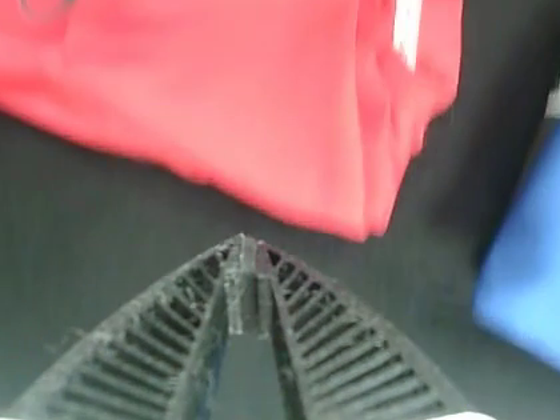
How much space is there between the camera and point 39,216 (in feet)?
0.891

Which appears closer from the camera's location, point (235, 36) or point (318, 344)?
point (318, 344)

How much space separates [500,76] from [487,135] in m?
0.028

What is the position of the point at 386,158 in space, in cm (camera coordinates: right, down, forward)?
(4.7, -2.3, 26.4)

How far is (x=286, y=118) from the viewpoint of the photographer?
0.250 meters

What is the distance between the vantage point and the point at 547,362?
29.3 centimetres

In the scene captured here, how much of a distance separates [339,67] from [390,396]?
18.3 cm

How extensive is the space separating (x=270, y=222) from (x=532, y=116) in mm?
133

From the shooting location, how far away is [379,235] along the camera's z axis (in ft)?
0.923

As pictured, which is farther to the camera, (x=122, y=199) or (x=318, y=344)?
(x=122, y=199)

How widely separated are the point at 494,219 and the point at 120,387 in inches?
9.05

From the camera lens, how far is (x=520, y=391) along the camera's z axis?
0.293 metres

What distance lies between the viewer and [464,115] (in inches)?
10.92

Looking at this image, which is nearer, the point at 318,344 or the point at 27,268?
the point at 318,344

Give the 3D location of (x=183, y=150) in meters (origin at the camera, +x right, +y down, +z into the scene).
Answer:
(-0.040, -0.025, 0.249)

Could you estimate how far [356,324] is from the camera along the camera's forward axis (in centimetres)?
10.5

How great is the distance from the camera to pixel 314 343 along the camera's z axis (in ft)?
0.330

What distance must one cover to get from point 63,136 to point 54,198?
28 millimetres

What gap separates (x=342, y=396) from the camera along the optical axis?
89 mm

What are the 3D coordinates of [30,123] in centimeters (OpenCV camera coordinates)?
(-11.0, -3.8, 26.8)

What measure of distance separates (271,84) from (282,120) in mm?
16
